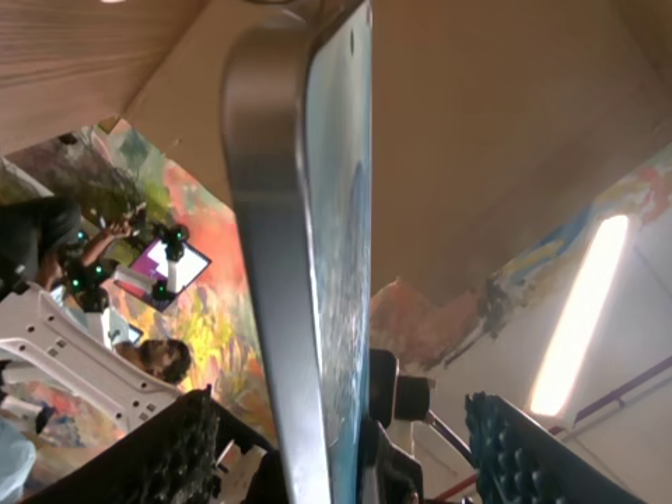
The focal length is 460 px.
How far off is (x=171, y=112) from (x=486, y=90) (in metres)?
0.570

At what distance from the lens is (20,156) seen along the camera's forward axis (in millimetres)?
1892

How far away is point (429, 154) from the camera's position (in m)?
0.811

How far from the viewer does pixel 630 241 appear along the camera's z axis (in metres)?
2.042

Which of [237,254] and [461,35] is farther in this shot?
[237,254]

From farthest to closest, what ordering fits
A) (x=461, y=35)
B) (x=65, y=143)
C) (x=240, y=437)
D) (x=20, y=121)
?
(x=65, y=143) → (x=461, y=35) → (x=20, y=121) → (x=240, y=437)

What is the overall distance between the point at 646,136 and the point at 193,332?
2228 millimetres

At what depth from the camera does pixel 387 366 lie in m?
0.240

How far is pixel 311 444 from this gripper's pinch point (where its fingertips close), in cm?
3.4

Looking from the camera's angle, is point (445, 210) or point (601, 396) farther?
point (601, 396)

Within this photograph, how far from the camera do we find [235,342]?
8.263 feet

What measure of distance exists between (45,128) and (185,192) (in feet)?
5.222

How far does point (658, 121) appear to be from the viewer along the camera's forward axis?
0.764 meters

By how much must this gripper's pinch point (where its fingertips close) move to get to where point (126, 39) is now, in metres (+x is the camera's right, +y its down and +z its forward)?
(-0.291, -0.327, 0.538)

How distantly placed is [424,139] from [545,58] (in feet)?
0.767

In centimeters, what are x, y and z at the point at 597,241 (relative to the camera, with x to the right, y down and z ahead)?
(113.4, -4.5, 192.4)

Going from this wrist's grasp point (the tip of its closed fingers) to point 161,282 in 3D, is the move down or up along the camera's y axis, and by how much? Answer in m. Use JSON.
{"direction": "down", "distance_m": 0.110}

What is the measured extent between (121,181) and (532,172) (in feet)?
6.111

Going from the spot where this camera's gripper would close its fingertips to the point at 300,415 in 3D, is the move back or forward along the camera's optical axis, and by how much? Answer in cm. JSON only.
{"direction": "back", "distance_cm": 3.6}

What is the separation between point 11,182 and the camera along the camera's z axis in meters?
1.656

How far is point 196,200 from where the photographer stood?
2.231 metres

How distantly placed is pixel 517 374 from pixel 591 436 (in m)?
0.499

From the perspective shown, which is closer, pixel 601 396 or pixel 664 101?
pixel 664 101

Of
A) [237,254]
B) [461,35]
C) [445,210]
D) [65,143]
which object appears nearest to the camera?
[461,35]

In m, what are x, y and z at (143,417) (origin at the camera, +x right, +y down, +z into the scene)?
(-0.188, 0.162, 0.446)

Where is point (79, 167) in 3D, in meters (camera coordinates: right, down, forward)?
(-1.115, -0.368, 1.997)

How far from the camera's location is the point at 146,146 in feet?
6.894
